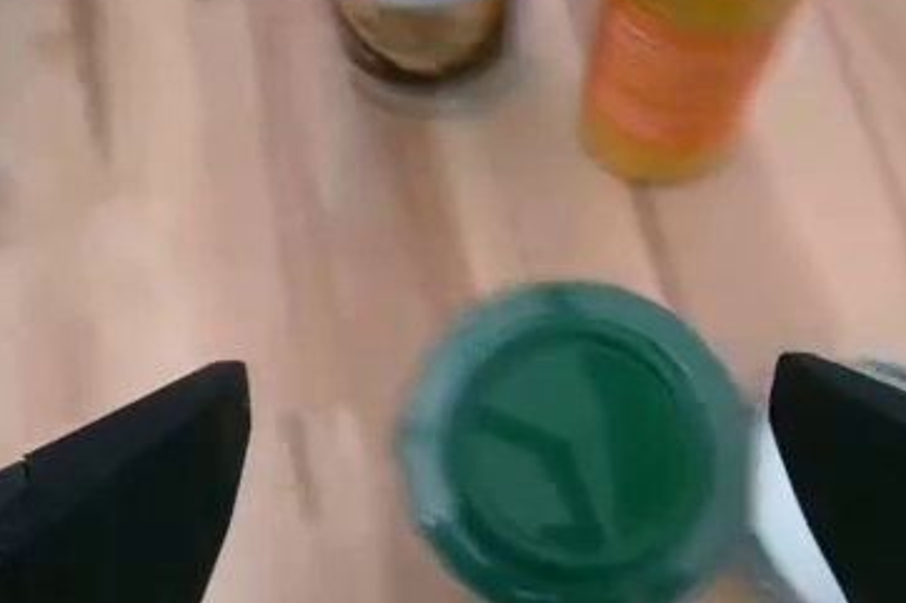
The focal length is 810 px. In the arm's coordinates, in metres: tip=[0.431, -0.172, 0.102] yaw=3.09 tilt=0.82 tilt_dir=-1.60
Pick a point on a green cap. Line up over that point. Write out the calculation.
Green cap: pixel (571, 444)
Going straight down, the gripper lands at: (516, 402)
Offset right in the image ≈ 0.006 m
Offset up in the image ≈ -0.008 m
Image right, in the arm's axes = (cos(yaw), sin(yaw)) = (cos(3.09), sin(3.09)) = (-0.999, 0.052)
Image up, in the arm's axes = (-sin(yaw), cos(yaw)) = (-0.052, -0.999)
Move = offset right × image right + offset up × image up = 0.006 × (-0.999, 0.052) + (-0.008) × (-0.052, -0.999) = (-0.006, 0.008) m
Target = tip + move = (0.431, -0.172) + (-0.006, 0.008) = (0.425, -0.164) m
Distance to move = √((-0.006)² + 0.008²) = 0.010 m
Lined up already (within 0.02 m)? 0.010 < 0.02, so yes
